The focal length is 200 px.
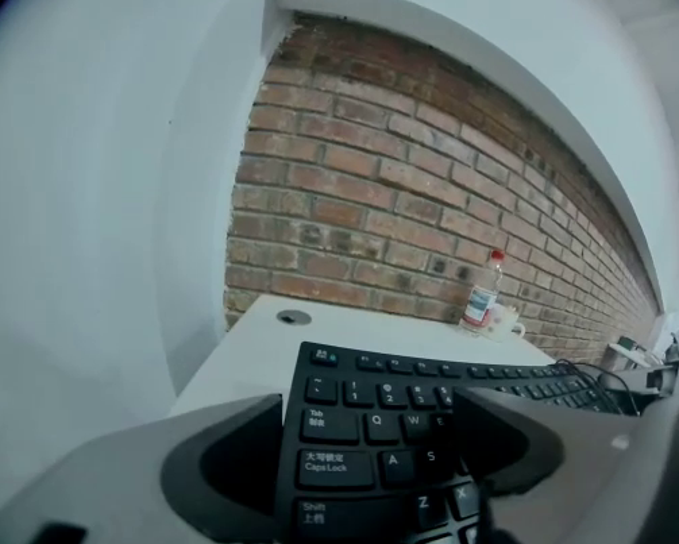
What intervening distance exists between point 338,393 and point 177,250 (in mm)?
351

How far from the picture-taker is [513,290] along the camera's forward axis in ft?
1.64

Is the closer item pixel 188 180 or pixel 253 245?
pixel 188 180

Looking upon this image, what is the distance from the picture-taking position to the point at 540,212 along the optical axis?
454mm

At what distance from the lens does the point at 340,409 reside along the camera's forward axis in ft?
0.27

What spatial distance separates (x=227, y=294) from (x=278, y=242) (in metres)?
0.17

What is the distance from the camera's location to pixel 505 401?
0.176 feet

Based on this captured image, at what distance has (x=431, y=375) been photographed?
9.9 cm

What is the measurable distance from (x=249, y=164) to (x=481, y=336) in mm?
690

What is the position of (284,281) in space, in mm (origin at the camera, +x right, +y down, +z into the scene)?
(-124, 20, 455)

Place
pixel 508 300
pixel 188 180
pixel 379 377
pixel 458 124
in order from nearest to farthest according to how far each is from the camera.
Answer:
1. pixel 379 377
2. pixel 188 180
3. pixel 458 124
4. pixel 508 300

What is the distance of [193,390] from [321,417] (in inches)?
7.07

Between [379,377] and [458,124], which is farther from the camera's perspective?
[458,124]

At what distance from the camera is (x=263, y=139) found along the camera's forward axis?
0.39m

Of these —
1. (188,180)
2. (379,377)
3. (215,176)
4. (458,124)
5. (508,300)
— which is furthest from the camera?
(508,300)

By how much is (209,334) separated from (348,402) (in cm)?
46.0

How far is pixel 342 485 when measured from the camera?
5.1cm

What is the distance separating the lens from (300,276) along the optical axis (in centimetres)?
45.5

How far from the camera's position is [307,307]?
434mm

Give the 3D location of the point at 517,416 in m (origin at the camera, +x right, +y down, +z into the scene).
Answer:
(0.059, 0.047, 0.042)

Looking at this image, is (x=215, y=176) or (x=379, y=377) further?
(x=215, y=176)

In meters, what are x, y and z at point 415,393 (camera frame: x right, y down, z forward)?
(0.039, 0.063, 0.090)

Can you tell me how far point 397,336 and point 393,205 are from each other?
0.28 meters
